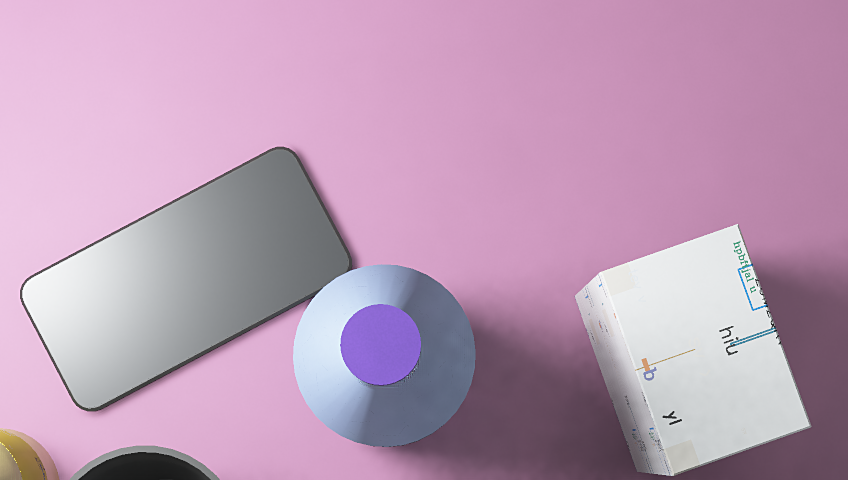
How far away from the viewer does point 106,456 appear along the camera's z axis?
3.736 feet

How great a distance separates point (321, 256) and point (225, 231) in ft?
0.159

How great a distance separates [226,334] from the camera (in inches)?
48.63

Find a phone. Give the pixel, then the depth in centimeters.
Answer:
[185, 279], 123.7 centimeters

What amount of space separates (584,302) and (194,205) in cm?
19.8

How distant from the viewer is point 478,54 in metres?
1.255

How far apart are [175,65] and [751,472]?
346mm

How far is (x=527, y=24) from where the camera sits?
1256 millimetres

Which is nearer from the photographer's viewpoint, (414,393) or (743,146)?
(414,393)

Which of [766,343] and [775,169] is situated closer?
[766,343]

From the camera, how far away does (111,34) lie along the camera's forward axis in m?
1.255

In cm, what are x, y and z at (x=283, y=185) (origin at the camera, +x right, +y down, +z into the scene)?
(-6.9, -2.7, 124.1)

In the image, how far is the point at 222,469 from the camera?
1238 millimetres

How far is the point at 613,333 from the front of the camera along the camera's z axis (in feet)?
3.634

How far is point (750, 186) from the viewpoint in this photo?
4.101 feet

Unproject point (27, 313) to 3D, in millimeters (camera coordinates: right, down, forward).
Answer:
(-193, 36, 1237)

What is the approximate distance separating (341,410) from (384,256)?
0.222m
